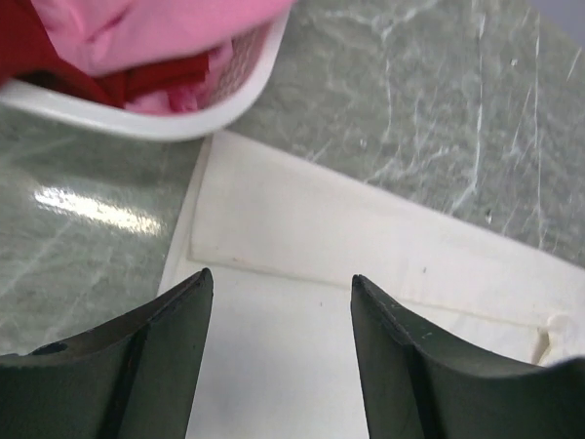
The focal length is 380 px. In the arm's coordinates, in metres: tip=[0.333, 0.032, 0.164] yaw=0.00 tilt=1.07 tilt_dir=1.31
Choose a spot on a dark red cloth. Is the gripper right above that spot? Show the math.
Dark red cloth: pixel (19, 51)
Spot straight below the gripper: (202, 283)
Error right in the picture: about -0.102 m
Error up in the picture: about 0.092 m
Picture right, in the arm's axes = (cos(yaw), sin(yaw)) = (cos(0.00), sin(0.00)) = (1.000, 0.000)
Picture up, in the arm's axes = (-sin(yaw), cos(yaw)) = (0.000, 1.000)
Move = error right * picture right + error up * picture up = -0.102 * (1.000, 0.000) + 0.092 * (0.000, 1.000) = (-0.102, 0.092) m
New position = tip + move = (0.333, 0.032) + (-0.102, 0.092) = (0.231, 0.124) m
Length of the move = sqrt((-0.102)^2 + 0.092^2) = 0.137 m
Lined up (within 0.02 m)? 0.137 >= 0.02, so no
